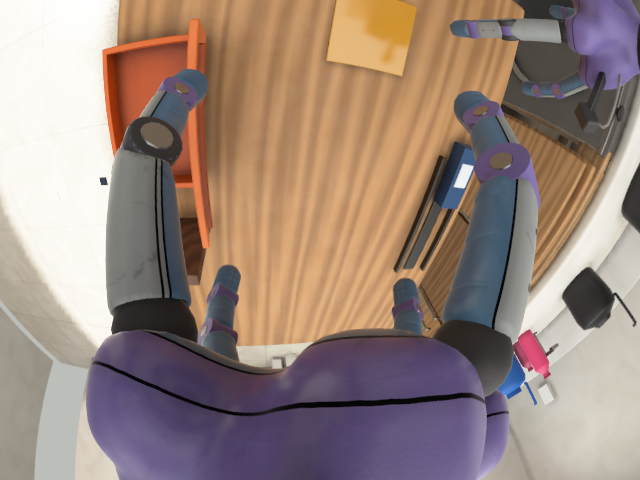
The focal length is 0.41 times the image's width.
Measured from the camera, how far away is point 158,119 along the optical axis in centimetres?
7.4

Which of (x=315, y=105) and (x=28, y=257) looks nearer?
(x=315, y=105)

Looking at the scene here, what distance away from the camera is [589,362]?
1075 millimetres

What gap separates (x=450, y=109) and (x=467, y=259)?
1.430 feet

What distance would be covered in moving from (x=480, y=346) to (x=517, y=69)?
122.0cm

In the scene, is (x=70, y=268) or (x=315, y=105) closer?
(x=315, y=105)

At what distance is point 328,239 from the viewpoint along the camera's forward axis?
20.51 inches

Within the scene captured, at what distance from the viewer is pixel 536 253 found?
0.775 m

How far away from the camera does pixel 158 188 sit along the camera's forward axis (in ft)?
0.207

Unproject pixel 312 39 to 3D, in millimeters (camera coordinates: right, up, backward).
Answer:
(-10, 271, -281)

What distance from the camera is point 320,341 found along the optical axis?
3.8 centimetres

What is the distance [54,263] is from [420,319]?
2.347 m

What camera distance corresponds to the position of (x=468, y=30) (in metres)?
0.185

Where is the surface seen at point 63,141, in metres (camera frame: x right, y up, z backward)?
(-1.334, 0.512, -0.817)

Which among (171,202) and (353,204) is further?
(353,204)

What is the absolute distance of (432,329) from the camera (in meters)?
1.399

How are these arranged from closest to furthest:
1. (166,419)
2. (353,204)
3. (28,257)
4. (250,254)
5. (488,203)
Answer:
(166,419), (488,203), (353,204), (250,254), (28,257)

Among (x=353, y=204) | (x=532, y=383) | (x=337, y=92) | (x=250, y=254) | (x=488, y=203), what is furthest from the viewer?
(x=532, y=383)

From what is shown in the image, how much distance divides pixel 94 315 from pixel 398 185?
2616 mm

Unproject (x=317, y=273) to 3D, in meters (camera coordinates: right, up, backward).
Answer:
(-0.006, -0.075, -0.581)

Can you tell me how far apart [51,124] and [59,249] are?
0.926 m

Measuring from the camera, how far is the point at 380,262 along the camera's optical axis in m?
0.598

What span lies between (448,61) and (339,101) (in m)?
0.202
